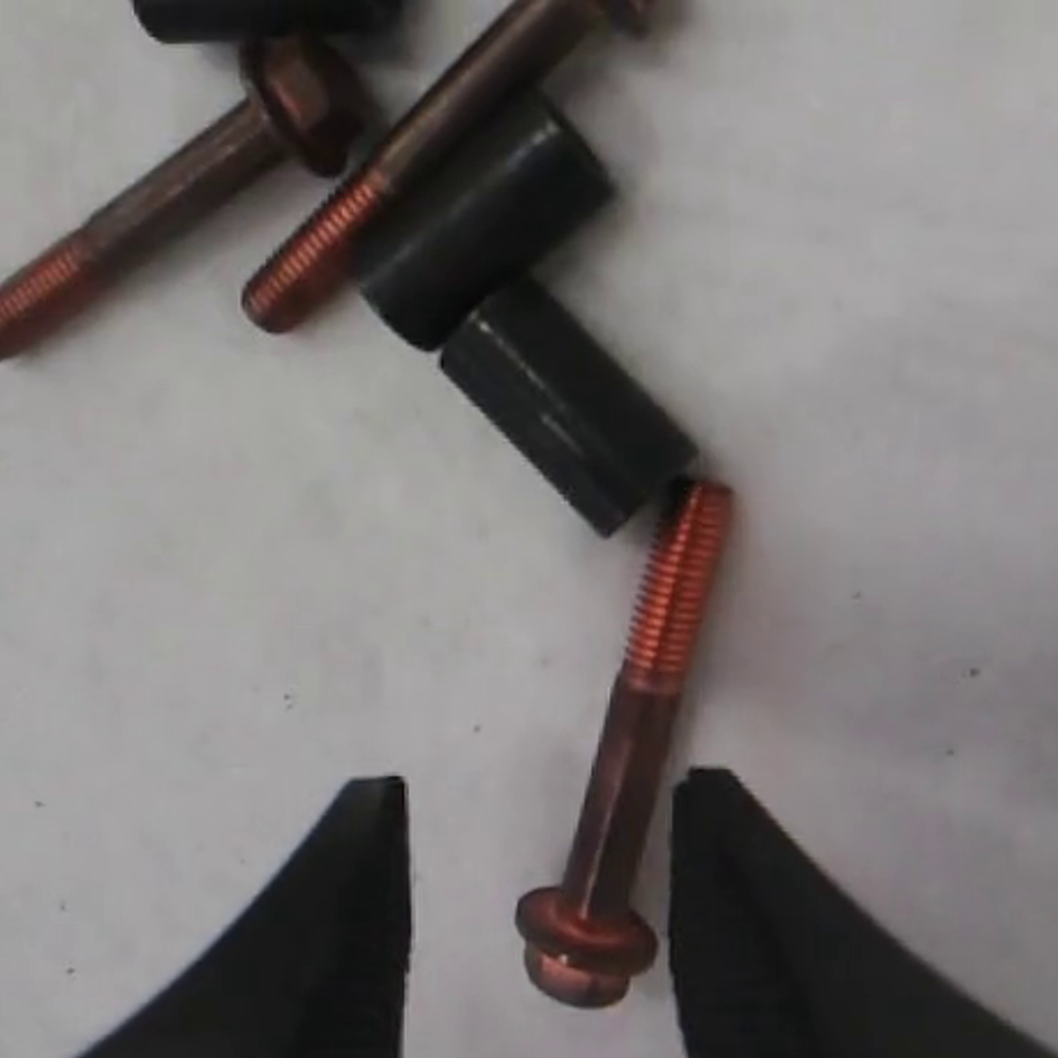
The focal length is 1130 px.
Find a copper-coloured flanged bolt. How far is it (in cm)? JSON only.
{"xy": [622, 742], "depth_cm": 15.6}
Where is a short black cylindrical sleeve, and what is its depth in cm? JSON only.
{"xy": [569, 433], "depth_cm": 14.6}
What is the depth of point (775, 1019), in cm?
7.5
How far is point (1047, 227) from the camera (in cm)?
14.6
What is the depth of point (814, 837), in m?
0.163
